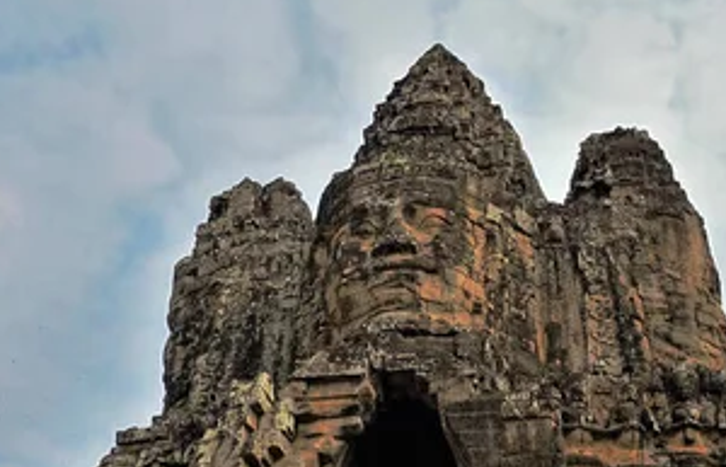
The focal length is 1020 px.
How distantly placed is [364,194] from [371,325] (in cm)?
270

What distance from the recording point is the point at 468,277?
13.8 m

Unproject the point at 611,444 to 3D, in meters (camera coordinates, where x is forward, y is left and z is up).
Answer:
(12.83, -3.19, -2.71)

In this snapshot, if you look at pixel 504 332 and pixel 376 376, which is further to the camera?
pixel 504 332

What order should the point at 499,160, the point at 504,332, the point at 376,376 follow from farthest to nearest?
the point at 499,160 → the point at 504,332 → the point at 376,376

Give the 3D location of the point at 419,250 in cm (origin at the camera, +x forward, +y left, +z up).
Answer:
(1358, -76, -23)

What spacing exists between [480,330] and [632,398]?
89.4 inches

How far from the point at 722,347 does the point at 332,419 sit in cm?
775

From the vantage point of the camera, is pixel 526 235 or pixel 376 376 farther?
pixel 526 235

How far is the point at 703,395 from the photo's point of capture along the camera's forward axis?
1351cm

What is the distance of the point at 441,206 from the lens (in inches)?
561

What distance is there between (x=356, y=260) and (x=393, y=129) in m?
3.08

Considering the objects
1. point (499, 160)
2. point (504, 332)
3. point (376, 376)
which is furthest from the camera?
point (499, 160)

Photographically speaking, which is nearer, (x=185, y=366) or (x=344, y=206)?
(x=344, y=206)

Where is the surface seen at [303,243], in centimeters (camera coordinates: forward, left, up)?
(1935, 110, -19)

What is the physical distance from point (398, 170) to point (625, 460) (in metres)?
5.15

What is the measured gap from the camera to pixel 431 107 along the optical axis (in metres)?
16.5

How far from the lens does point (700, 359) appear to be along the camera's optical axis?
50.5 ft

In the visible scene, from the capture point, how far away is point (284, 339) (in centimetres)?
1749

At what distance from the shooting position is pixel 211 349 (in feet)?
58.8

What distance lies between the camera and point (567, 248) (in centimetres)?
1620

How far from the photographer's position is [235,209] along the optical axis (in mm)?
20625

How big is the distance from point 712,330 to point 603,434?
4115 mm
